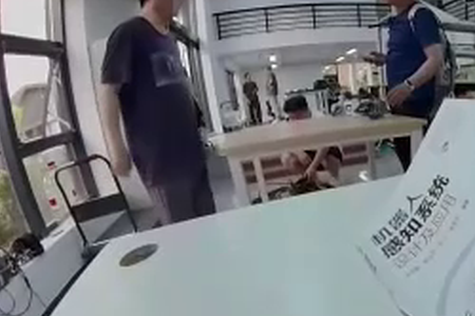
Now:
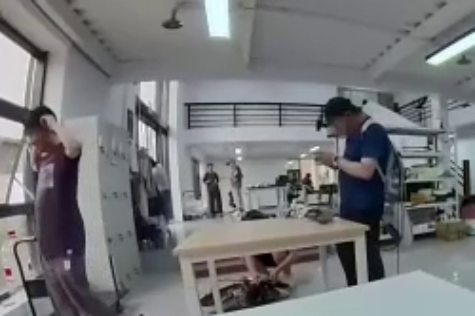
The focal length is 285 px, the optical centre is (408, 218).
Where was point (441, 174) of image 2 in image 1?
out of view
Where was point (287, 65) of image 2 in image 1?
out of view
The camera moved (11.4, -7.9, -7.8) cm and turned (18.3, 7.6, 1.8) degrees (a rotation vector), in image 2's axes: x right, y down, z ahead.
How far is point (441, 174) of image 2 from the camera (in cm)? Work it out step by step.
In image 1: out of view, so can't triangulate
Estimated depth: about 486.2 cm
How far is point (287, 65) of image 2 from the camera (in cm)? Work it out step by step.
In image 1: out of view, so can't triangulate
Estimated depth: about 380.6 cm
